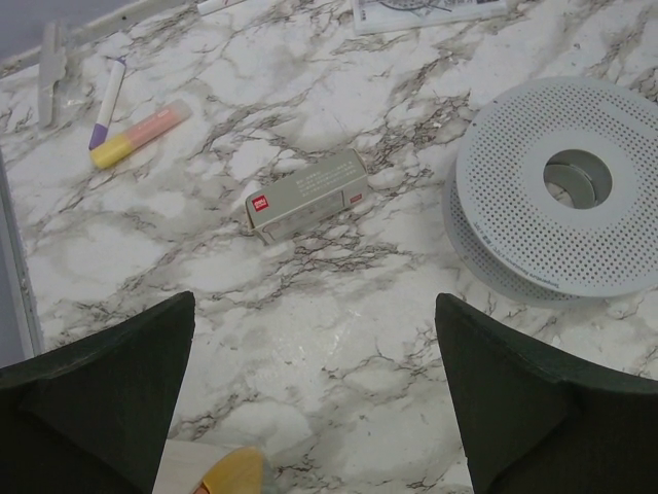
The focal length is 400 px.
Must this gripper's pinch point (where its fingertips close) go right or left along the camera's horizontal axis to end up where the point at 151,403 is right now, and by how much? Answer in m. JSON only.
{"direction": "left", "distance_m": 0.044}

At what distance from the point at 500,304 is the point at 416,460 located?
15.8 centimetres

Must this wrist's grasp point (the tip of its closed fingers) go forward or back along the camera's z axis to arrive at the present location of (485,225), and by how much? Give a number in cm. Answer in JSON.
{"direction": "forward", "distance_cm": 17.8}

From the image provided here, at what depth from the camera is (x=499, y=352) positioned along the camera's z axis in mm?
93

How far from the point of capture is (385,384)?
1.190 ft

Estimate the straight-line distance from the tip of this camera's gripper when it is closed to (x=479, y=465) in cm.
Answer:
7.3

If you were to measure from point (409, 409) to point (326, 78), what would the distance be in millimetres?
360

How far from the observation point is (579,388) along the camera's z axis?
64 millimetres

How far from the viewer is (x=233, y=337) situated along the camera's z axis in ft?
1.266

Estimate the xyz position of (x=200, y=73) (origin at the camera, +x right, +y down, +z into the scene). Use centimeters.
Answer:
(-15.6, -21.2, 47.6)

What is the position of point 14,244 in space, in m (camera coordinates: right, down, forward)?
(-0.349, -0.008, 0.438)

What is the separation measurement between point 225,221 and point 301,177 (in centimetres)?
10.6

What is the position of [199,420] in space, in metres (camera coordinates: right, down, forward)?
(-0.121, 0.154, 0.367)

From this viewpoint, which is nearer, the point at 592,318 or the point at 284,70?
the point at 592,318

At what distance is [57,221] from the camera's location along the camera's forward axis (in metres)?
0.436

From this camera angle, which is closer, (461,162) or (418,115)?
(461,162)

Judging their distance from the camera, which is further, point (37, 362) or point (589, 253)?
point (589, 253)

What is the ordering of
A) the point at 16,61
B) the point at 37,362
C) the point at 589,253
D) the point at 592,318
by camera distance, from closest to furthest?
the point at 37,362 → the point at 589,253 → the point at 592,318 → the point at 16,61

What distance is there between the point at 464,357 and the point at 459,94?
39.5 cm

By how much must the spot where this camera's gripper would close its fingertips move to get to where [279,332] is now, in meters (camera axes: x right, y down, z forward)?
(-0.044, 0.058, 0.234)

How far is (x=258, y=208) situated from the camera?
1.186 ft

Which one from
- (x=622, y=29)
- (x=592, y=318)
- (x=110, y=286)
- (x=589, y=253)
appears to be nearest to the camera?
(x=589, y=253)

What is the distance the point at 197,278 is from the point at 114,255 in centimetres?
9.6

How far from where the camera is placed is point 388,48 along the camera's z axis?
0.464m

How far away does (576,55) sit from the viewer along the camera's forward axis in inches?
17.38

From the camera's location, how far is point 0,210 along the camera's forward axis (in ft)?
1.485

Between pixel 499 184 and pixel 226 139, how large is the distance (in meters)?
0.289
